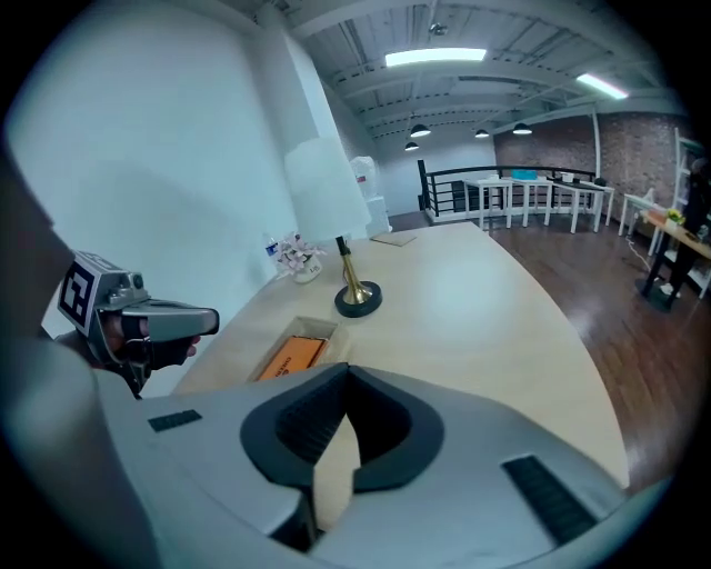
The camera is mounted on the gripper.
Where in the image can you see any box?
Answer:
(313,328)
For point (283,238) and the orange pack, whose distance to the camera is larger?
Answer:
point (283,238)
